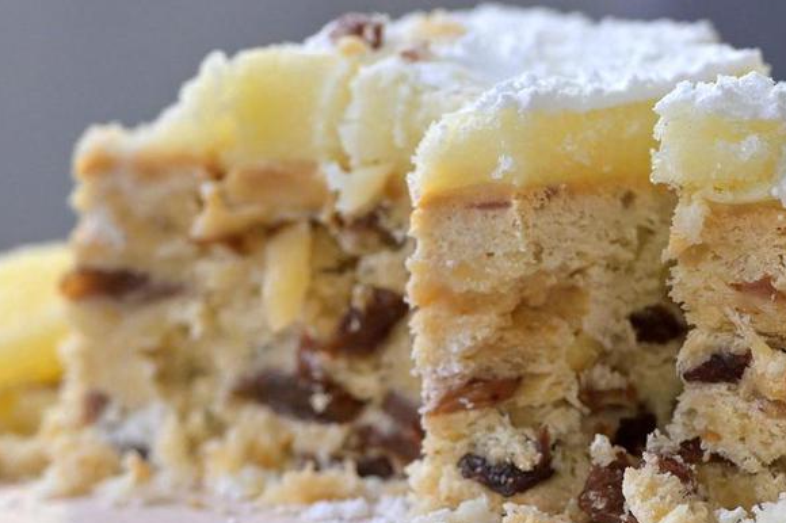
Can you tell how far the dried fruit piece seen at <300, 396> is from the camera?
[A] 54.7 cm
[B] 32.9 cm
[B]
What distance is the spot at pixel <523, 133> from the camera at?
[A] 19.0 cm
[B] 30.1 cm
[B]
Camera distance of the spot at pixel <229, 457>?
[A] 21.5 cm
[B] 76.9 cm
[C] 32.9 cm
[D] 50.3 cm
[C]
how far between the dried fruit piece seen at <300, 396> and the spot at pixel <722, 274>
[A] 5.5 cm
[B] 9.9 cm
[A]
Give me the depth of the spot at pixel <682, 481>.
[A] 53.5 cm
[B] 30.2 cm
[B]
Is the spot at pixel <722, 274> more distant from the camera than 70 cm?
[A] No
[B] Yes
[A]
